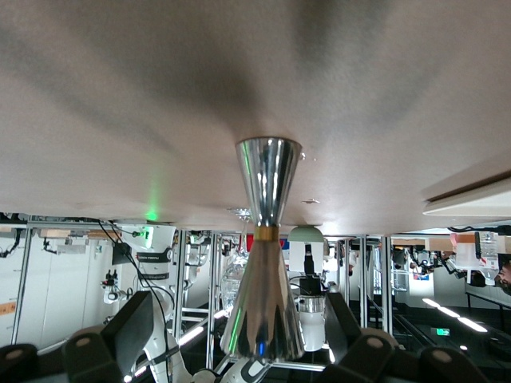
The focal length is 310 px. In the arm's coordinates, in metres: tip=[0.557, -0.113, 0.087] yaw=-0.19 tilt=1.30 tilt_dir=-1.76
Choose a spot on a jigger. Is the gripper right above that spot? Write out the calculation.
Jigger: at (266, 248)
Spot straight below the gripper: (238, 311)
Gap right in the picture ≈ 0.014 m
Gap up in the picture ≈ -0.005 m, ignoring height (the point only appears above the landing spot because of the viewpoint)
Picture right, in the arm's axes = (cos(yaw), sin(yaw)) = (cos(-0.19), sin(-0.19)) = (0.982, -0.189)
Picture up, in the arm's axes = (-sin(yaw), cos(yaw)) = (0.189, 0.982)
Move = gap right · picture right + gap up · picture up = 0.014 · (0.982, -0.189) + (-0.005) · (0.189, 0.982) = (0.013, -0.008) m
Target = tip + move = (0.557, -0.113) + (0.013, -0.008) = (0.570, -0.121) m
Distance to move = √(0.013² + (-0.008)²) = 0.015 m
Lined up (within 0.02 m)? 0.015 < 0.02, so yes
